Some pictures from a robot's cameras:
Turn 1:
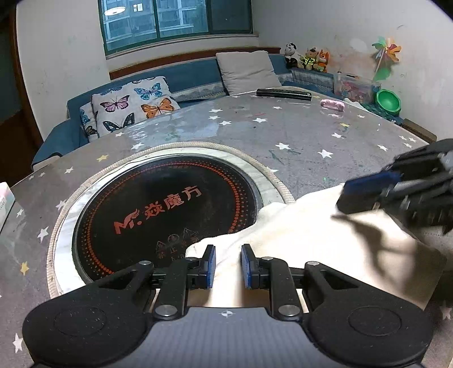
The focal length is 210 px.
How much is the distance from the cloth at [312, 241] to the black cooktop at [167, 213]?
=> My estimate is 0.155 m.
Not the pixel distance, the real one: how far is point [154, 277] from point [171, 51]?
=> roughly 2.509 m
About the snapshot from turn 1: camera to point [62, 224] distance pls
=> Around 0.222 m.
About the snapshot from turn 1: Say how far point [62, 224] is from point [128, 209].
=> roughly 0.109 m
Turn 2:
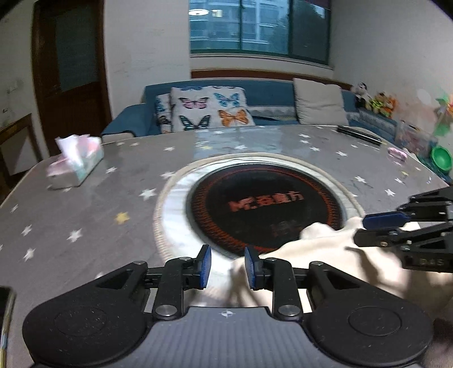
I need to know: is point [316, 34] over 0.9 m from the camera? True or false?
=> true
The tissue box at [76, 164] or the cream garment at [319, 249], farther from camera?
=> It's the tissue box.
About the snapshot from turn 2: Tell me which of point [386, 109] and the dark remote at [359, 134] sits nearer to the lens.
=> I'd say the dark remote at [359, 134].
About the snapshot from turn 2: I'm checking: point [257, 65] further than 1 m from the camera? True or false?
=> true
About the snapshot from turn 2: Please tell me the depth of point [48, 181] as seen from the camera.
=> Depth: 0.341 m.
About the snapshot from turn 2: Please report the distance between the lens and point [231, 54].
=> 1.991 m or so.
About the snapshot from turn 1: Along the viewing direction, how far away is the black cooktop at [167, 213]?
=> Looks like 0.231 m.
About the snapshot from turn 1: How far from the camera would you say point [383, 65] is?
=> The depth is 1.177 m.
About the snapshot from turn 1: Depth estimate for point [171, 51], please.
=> Point [171, 51] sits about 1.856 m away.
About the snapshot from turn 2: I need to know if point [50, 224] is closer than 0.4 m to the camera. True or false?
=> true
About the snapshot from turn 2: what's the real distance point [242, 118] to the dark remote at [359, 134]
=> Just about 1.019 m.
